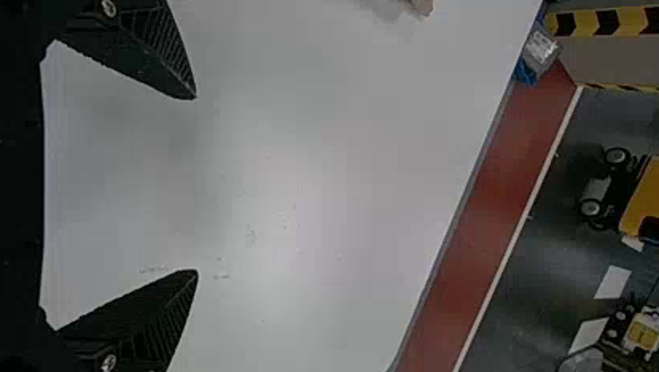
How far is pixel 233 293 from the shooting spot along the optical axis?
0.265 metres

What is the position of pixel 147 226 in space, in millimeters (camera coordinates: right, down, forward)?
(-112, 25, 212)

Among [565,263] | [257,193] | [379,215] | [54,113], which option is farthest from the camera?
[565,263]

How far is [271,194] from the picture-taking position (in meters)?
0.258

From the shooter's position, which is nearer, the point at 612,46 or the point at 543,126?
the point at 612,46

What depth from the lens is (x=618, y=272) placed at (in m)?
5.448

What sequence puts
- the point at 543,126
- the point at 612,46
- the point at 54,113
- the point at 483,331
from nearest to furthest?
1. the point at 54,113
2. the point at 612,46
3. the point at 543,126
4. the point at 483,331

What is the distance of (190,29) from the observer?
193mm

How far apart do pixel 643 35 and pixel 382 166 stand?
210.6 cm

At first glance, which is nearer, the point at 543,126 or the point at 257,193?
the point at 257,193

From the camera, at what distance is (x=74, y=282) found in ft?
0.649

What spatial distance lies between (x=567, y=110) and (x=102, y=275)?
3047mm

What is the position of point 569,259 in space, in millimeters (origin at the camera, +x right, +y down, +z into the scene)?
(2563, 793, 3649)

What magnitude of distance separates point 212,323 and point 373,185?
0.175 m

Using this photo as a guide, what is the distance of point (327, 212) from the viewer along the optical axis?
0.970 ft

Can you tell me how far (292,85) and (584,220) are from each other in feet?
13.934

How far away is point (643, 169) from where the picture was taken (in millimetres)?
3151

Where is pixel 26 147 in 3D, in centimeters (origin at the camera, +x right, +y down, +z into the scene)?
(-8.3, -1.1, 9.5)

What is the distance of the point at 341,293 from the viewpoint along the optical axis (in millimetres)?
339

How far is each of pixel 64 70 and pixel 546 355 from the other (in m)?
5.424

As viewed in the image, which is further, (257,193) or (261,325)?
(261,325)

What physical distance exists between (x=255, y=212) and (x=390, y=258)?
6.93 inches

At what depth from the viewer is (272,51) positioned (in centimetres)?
22.5
